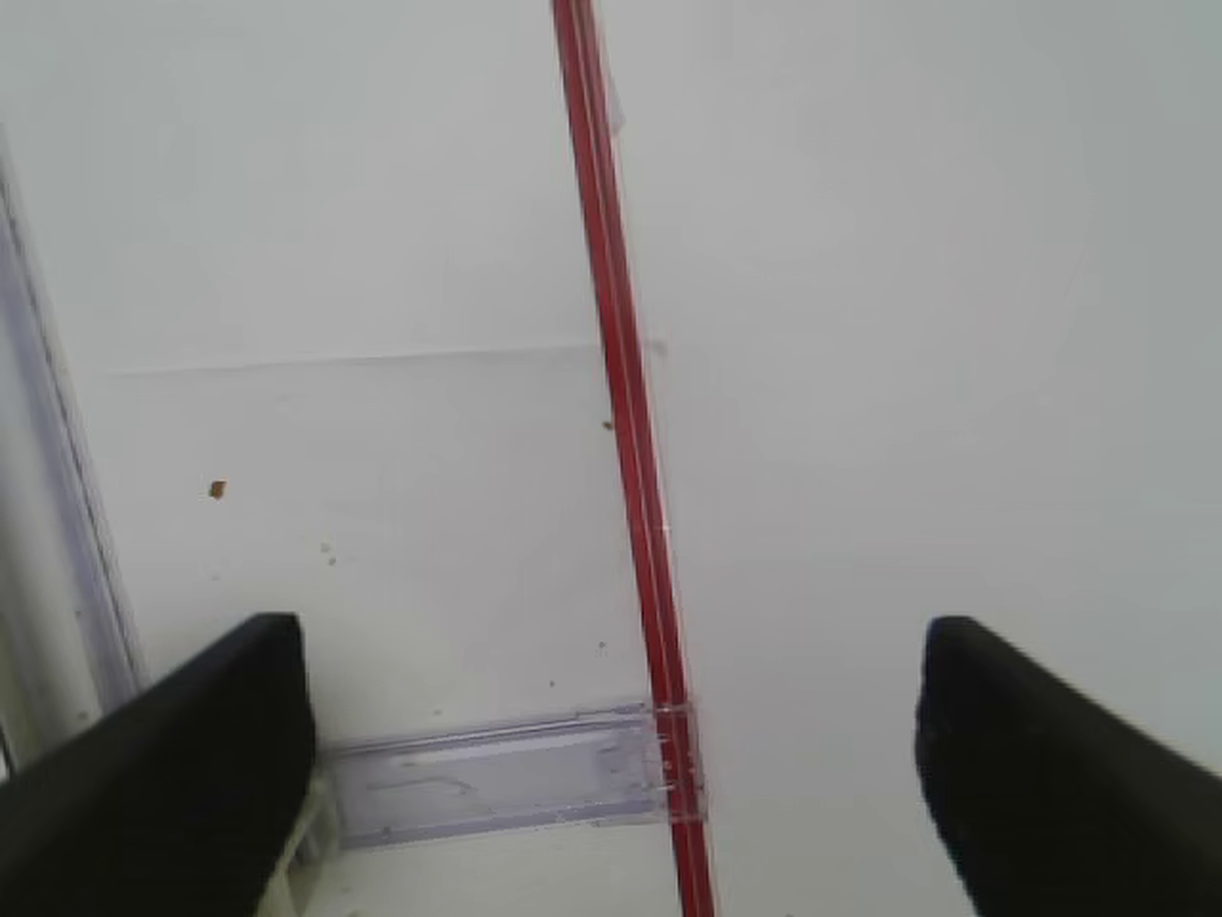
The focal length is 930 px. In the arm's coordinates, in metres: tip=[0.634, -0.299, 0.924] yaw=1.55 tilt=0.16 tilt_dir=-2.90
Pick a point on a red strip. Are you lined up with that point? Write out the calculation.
Red strip: at (621, 383)
Where the gripper would land: (633, 426)
Offset right in the image ≈ -0.004 m
Offset up in the image ≈ 0.013 m
Image right, in the arm's axes = (cos(yaw), sin(yaw)) = (cos(1.55), sin(1.55)) = (0.021, 1.000)
Image up, in the arm's axes = (-sin(yaw), cos(yaw)) = (-1.000, 0.021)
Move = offset right × image right + offset up × image up = -0.004 × (0.021, 1.000) + 0.013 × (-1.000, 0.021) = (-0.013, -0.004) m
Target = tip + move = (0.634, -0.299) + (-0.013, -0.004) = (0.621, -0.303) m
Distance to move = √((-0.013)² + (-0.004)²) = 0.014 m
Lined up (within 0.02 m)? 0.014 < 0.02, so yes
